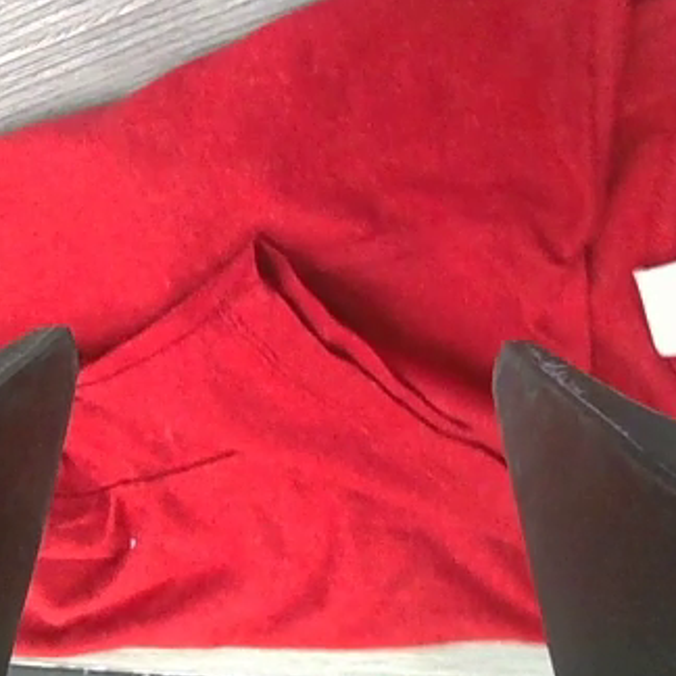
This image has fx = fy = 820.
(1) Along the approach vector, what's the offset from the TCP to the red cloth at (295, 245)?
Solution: The red cloth at (295, 245): 9.8 centimetres.
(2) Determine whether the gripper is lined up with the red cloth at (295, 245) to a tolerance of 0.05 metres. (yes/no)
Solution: no
